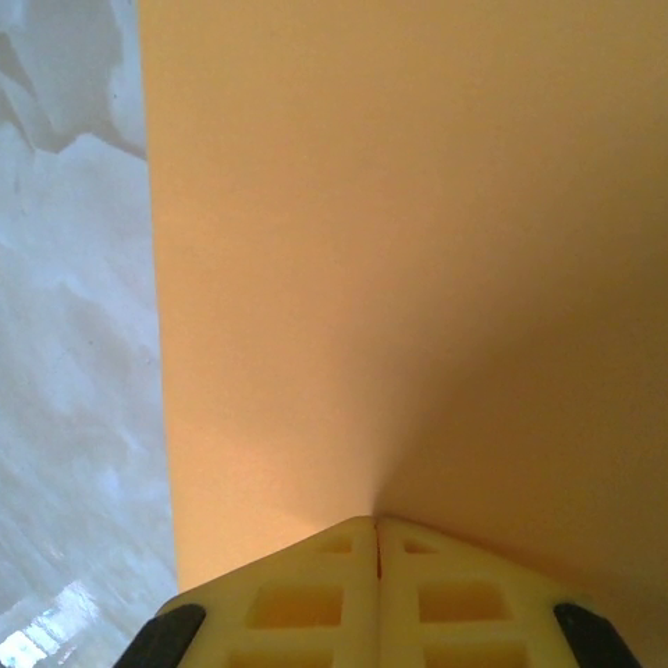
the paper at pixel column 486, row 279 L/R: right
